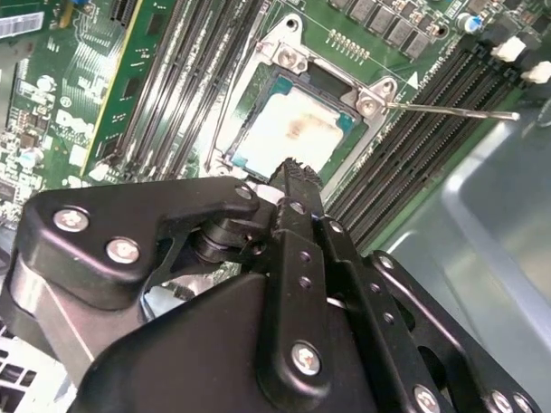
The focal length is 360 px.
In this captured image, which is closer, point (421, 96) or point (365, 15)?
point (365, 15)

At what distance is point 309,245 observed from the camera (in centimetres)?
9.9

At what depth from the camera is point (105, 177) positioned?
0.672 feet

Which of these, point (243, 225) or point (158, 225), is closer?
point (158, 225)

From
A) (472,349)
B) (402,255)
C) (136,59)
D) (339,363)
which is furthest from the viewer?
(402,255)

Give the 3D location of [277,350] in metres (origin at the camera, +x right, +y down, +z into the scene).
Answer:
(0.000, 0.024, 0.061)

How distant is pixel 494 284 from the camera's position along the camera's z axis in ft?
0.513

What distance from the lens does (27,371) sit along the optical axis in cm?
22.7

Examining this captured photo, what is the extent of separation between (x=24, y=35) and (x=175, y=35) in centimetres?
5.9

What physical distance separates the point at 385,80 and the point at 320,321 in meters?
0.139

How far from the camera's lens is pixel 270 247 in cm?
9.9

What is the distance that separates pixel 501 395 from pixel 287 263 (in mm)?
58

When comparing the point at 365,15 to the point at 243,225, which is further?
the point at 365,15

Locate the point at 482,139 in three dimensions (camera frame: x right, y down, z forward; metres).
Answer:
(0.112, -0.036, 0.195)

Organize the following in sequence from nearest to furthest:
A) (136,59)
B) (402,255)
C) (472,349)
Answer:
(472,349) < (136,59) < (402,255)

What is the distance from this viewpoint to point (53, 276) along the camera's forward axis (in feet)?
0.212

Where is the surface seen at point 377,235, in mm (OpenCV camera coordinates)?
(64, 18, 227)

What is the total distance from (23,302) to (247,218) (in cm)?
6.0

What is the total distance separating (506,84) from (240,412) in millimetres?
191

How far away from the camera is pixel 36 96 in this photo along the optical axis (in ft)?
0.585

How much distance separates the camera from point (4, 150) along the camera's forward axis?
0.195 meters

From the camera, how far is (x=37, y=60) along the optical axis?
16.8 cm

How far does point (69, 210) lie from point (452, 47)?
6.90 inches
